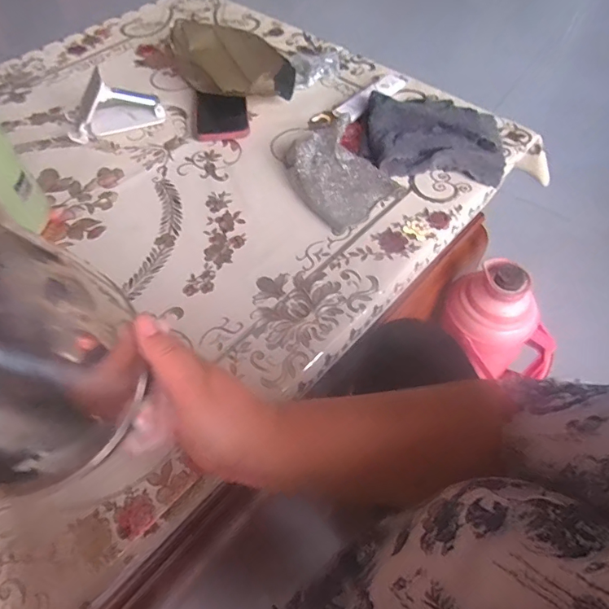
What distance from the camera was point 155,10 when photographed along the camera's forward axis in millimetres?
922

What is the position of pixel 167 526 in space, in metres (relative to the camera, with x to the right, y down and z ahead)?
(-0.118, 0.191, 0.394)

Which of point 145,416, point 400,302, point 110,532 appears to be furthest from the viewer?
point 400,302

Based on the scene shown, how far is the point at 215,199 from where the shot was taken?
606 mm

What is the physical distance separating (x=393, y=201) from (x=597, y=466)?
41.6cm

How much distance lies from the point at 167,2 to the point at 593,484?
3.551ft

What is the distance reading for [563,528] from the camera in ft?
0.729

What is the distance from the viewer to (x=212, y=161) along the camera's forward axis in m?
0.649

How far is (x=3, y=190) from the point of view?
1.687 ft

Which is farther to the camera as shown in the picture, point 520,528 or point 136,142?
point 136,142

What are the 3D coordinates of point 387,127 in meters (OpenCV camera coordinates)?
(0.117, -0.250, 0.646)

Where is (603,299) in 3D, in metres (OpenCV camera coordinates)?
(0.892, -0.016, 1.363)

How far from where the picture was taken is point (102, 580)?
0.366 meters

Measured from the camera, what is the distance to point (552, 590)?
0.657 feet

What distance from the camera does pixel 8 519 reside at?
1.236 ft

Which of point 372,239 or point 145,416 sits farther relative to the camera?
point 372,239

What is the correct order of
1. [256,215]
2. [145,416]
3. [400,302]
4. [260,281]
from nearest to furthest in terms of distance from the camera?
[145,416], [260,281], [256,215], [400,302]

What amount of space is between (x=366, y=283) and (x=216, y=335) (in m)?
0.179

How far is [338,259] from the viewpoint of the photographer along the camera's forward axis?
21.61 inches

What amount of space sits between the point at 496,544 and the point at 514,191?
1.311m

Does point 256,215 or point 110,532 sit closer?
point 110,532

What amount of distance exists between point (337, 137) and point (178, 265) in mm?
279
